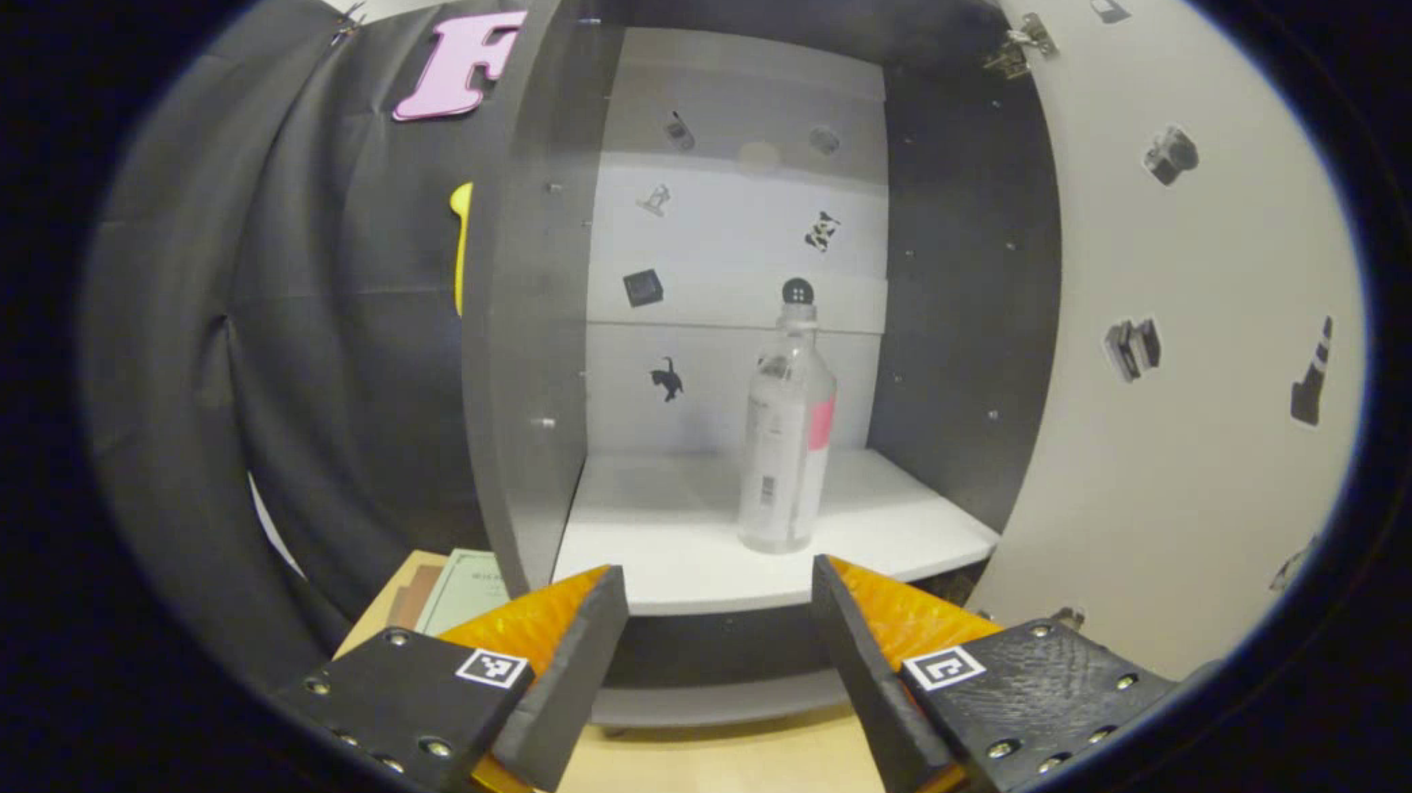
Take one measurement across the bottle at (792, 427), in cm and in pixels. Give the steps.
True size ≈ 6.0 cm
Edges: (748, 422), (830, 432)
Apparent size = √((830 − 748)² + (432 − 422)²) = 83 px
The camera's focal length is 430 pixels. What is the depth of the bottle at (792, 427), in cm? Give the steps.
Depth = focal length × true size ÷ apparent size = 430 × 6.0 ÷ 83 = 31.1 cm
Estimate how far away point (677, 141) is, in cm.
46.6
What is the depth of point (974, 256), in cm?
36.7
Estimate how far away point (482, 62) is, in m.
0.570
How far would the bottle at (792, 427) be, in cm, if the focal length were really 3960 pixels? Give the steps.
Depth = focal length × true size ÷ apparent size = 3960 × 6.0 ÷ 83 = 286.3 cm
